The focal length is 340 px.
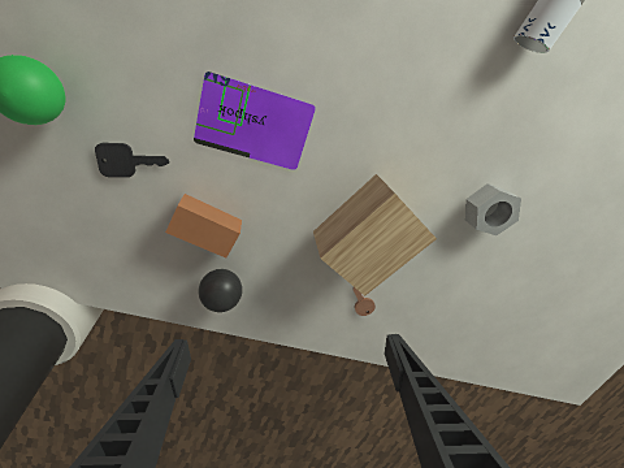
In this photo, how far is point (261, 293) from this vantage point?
0.343 meters

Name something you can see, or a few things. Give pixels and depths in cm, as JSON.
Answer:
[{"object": "ball", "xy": [220, 290], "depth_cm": 29.3}, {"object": "block", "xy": [204, 226], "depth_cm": 27.4}, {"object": "card", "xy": [252, 121], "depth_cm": 26.5}, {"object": "key", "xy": [122, 160], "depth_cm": 26.4}, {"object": "nut", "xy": [498, 216], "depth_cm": 32.6}]

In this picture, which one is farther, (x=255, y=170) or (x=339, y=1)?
(x=255, y=170)

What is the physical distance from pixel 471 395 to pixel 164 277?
1.610 m

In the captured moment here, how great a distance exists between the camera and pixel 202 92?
251mm

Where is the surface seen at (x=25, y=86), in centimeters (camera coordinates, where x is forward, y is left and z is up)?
(20.2, 17.6, 9.1)

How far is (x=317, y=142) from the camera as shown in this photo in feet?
0.920

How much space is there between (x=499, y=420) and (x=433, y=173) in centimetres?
179.5

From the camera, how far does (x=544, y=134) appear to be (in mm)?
303

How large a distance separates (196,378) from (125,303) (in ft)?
3.603

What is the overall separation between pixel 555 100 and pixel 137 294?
41.0 centimetres

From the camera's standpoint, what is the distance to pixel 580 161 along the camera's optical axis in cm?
32.0

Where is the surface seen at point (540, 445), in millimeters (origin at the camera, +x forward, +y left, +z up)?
(1781, -1149, -1071)

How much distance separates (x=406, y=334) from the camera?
39.5 cm

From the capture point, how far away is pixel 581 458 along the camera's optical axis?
1889mm

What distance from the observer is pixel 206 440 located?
1.456m
